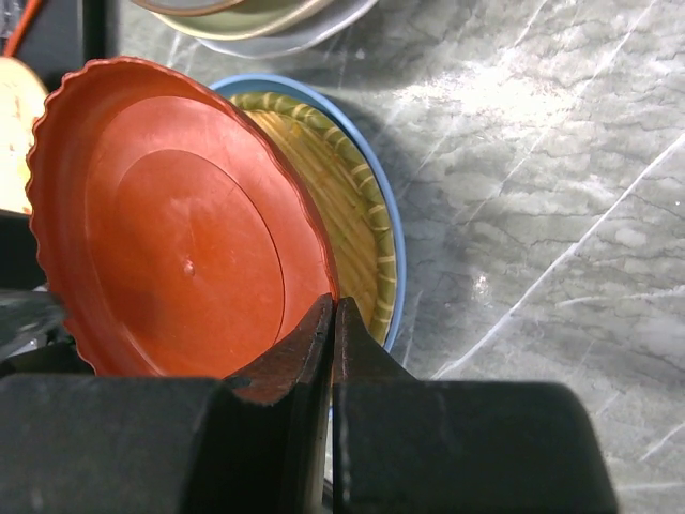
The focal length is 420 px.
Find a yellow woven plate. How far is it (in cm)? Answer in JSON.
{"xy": [336, 174], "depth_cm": 19.0}
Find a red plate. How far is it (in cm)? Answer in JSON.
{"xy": [184, 251], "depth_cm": 18.9}
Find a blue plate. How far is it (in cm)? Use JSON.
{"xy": [250, 82], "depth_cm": 22.2}
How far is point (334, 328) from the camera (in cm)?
11.6
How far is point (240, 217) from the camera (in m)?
0.17
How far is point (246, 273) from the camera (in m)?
0.17
